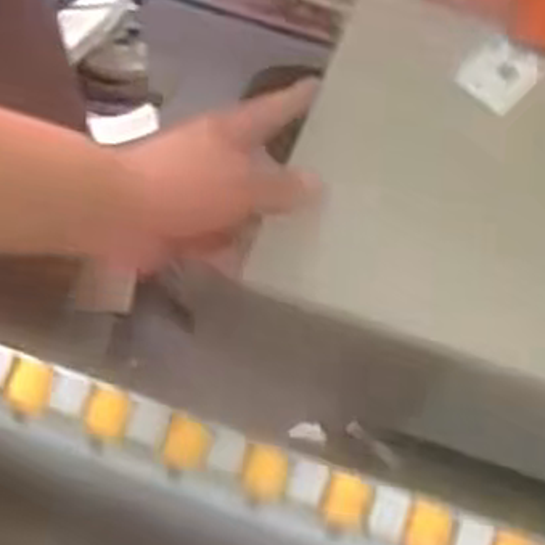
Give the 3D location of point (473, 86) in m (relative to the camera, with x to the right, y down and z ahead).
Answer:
(0.129, -0.119, 0.737)

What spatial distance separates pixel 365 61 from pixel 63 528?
877 millimetres

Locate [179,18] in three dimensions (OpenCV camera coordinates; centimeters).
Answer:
(-6.5, -17.7, 81.5)

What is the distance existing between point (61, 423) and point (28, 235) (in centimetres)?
13.2

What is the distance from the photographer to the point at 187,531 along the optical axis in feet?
4.595

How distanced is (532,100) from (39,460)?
34.77 inches

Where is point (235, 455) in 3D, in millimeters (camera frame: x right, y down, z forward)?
(-21, 106, 653)

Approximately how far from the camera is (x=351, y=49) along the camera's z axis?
764 mm

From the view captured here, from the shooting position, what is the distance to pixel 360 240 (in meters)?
0.792

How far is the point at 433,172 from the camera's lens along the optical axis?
2.511 ft

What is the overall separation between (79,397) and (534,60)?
1.186 ft

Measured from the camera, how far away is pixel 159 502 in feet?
4.605

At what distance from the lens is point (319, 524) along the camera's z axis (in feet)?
2.144

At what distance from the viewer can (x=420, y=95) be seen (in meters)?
0.746

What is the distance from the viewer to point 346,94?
29.95 inches

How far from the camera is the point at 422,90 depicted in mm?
744

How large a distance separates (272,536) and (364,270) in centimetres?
21.0
